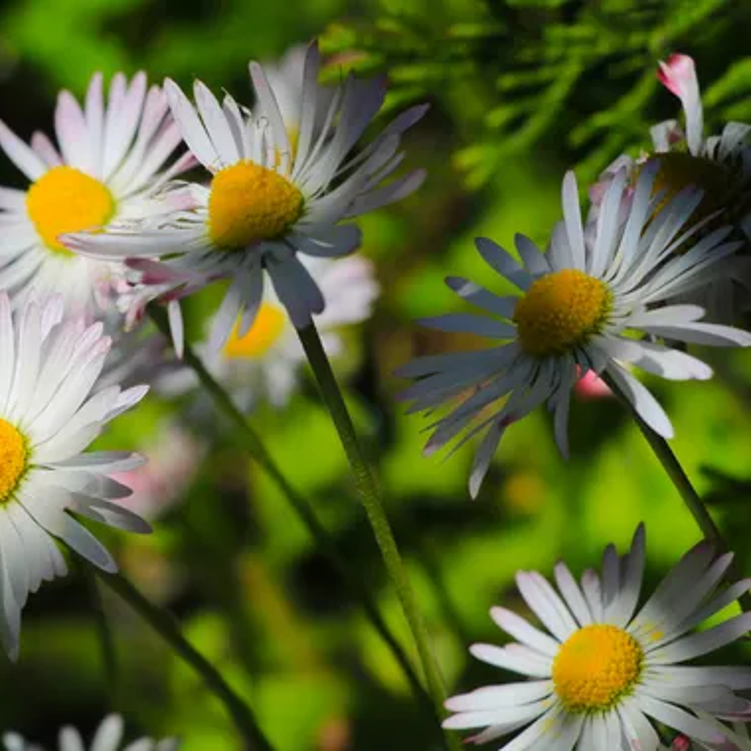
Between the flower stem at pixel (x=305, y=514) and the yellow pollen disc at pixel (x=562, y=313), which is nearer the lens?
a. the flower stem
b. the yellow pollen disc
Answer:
b
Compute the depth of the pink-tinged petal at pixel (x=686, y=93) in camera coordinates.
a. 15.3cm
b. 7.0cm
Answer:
a
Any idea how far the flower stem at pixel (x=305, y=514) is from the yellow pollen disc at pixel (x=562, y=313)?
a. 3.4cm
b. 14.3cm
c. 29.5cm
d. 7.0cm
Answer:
a
